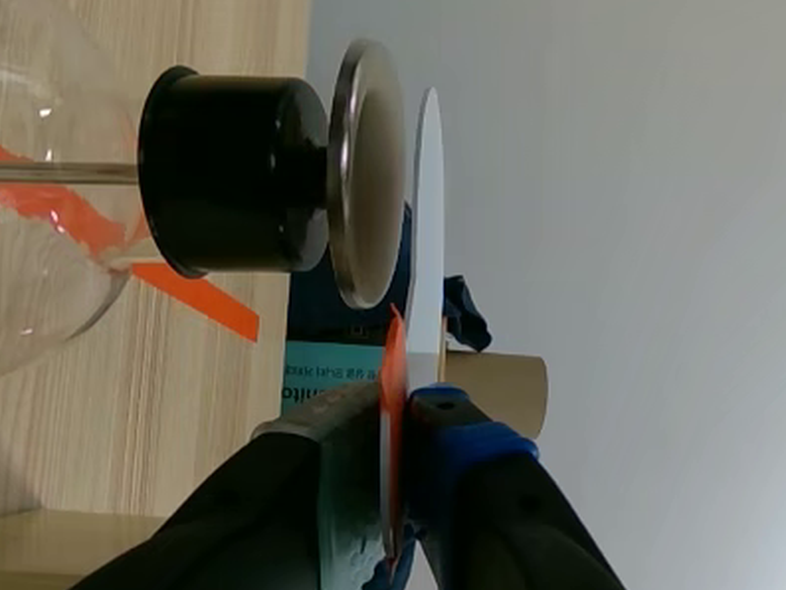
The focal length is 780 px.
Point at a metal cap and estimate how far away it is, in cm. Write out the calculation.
Pixel: (359, 169)
Opposite edges: (367, 40), (367, 307)
Apparent span = 307 - 40 = 267 px
Physical span ≈ 4.7 cm
Depth = focal length * physical span / apparent span = 780 * 4.7 / 267 = 13.7 cm
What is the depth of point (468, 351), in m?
0.732
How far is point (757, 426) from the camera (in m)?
1.261
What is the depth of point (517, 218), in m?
1.088
